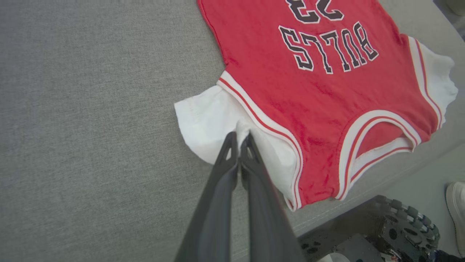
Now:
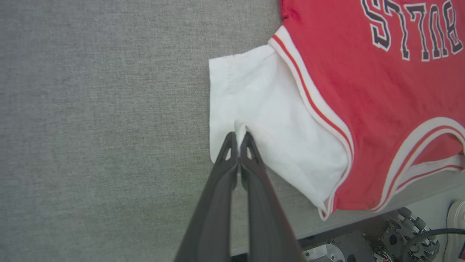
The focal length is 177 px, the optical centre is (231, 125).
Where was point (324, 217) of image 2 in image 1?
[292, 211]
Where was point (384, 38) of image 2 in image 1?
[307, 62]
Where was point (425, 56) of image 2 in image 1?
[347, 68]
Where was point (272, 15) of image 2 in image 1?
[218, 64]
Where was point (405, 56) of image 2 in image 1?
[328, 71]
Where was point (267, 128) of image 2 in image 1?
hidden
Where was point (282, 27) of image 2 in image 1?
[224, 71]
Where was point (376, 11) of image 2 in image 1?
[297, 44]
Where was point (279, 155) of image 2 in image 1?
hidden
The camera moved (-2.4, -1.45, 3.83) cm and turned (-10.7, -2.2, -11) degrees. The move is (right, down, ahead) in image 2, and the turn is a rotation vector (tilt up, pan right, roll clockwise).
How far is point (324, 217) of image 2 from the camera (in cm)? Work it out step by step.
In image 1: (292, 211)
Lens distortion: small
Without the rotation = (292, 211) rotated by (10.7, 2.2, 11) degrees = (281, 184)
Shift in x = 281 - 324 = -43 px
Pixels from centre = 281 - 231 = 50 px
Depth = (focal length * move right - pixels from centre * move ahead) / shift = (177 * (-2.4) - 50 * 3.83) / (-43) = (-424.8 - 191.5) / (-43) = -616.3 / (-43) = 14.3 cm
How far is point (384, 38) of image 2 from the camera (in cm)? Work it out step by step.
In image 1: (307, 62)
Lens distortion: too large to triangulate
Depth ≈ 15.7 cm
